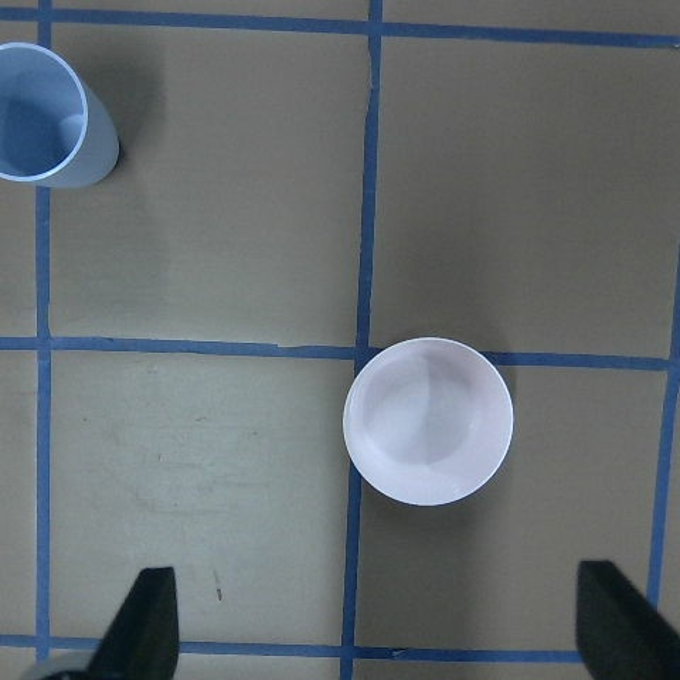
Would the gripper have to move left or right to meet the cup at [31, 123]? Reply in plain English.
It's left for the cup at [31, 123].
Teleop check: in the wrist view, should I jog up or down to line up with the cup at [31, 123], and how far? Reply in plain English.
You need 18.0 centimeters up.
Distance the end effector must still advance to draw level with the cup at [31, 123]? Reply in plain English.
Around 32.9 centimeters to go.
